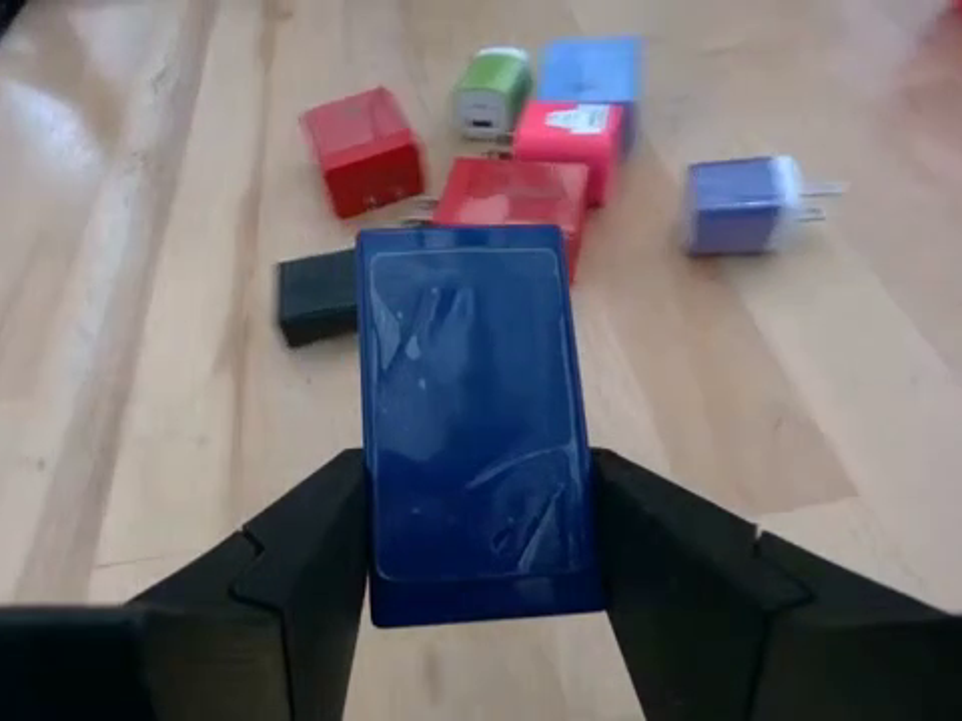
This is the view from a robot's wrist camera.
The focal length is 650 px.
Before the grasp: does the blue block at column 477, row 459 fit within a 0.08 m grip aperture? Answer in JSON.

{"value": true}

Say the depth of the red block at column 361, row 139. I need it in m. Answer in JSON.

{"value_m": 0.284}

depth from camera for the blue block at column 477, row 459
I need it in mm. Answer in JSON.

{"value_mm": 93}

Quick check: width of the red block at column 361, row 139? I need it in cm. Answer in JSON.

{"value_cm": 4.2}

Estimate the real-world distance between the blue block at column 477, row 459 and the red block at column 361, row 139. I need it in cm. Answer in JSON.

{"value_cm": 22.4}

